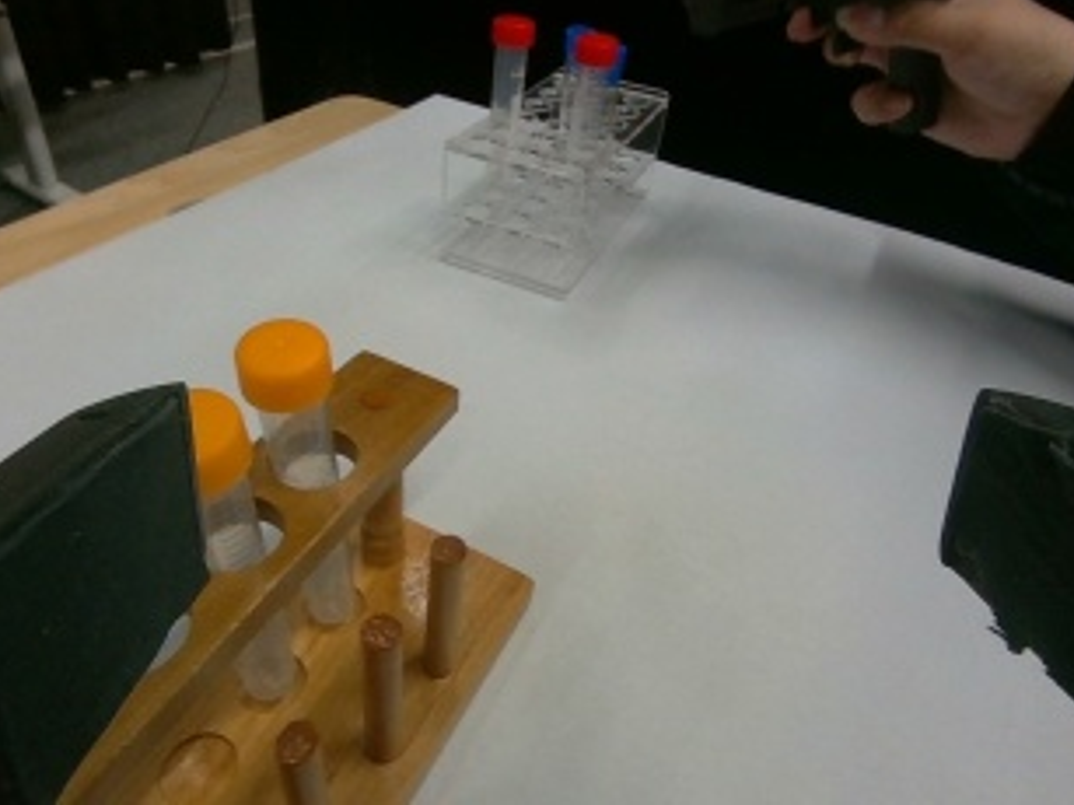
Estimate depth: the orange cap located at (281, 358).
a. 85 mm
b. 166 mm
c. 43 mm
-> b
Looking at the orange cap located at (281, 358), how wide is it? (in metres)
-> 0.020 m
